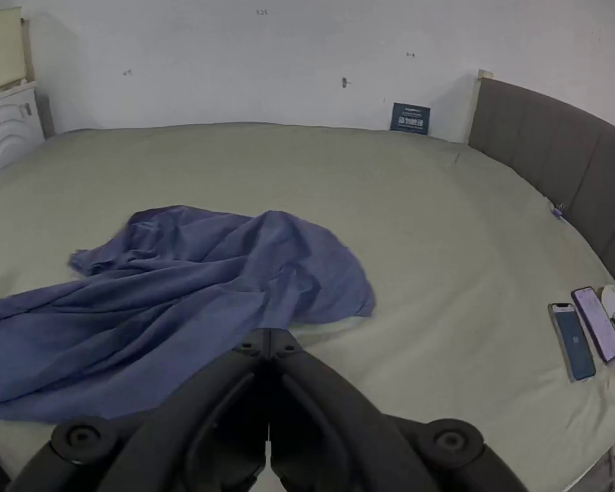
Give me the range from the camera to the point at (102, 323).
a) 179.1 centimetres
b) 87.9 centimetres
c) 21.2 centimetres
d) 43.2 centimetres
c

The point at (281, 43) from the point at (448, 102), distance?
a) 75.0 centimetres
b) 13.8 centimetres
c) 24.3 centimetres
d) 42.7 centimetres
a

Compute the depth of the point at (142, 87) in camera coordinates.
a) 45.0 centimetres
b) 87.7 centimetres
b

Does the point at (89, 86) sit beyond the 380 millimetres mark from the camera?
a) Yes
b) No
a

